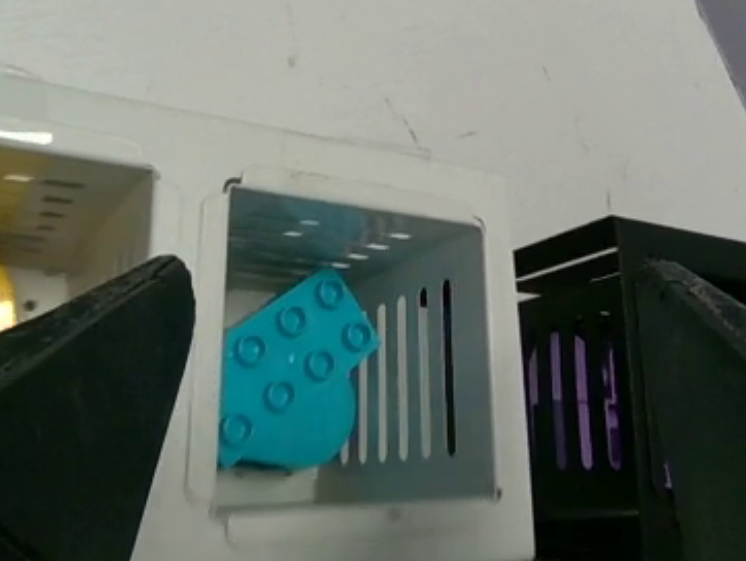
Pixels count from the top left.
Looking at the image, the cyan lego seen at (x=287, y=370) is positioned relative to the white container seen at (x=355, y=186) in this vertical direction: down.
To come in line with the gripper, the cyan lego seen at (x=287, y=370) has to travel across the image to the right.
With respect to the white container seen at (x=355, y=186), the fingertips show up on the right side of the frame.
